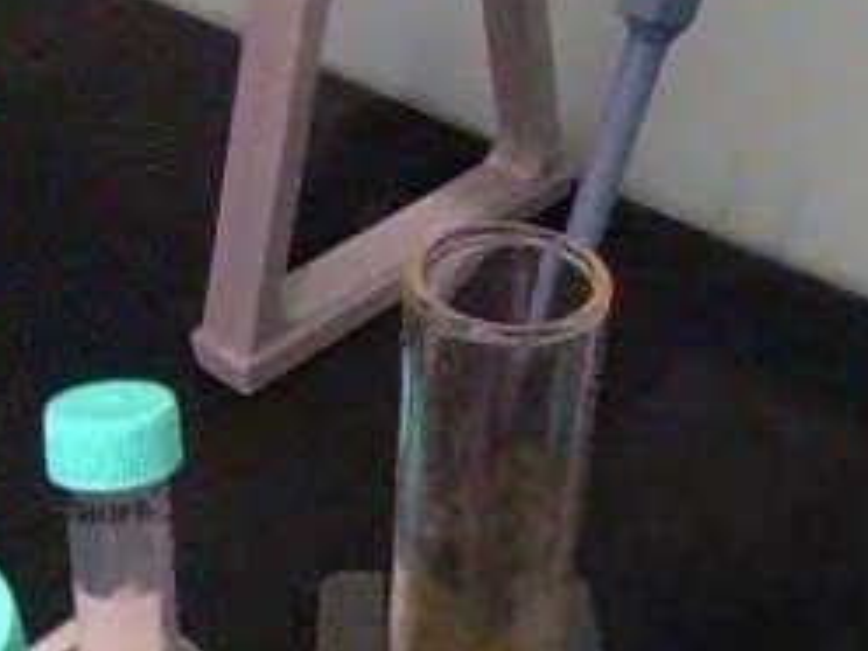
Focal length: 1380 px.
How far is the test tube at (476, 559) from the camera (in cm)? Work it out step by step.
Physical span ≈ 1.6 cm
Edge pixels: (392, 556), (571, 564)
Apparent span = √((571 - 392)² + (564 - 556)²) = 179 px
Distance = focal length · physical span / apparent span = 1380 · 1.6 / 179 = 12.3 cm
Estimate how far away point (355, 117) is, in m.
0.566
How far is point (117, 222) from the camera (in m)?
0.494
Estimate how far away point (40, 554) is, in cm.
35.5
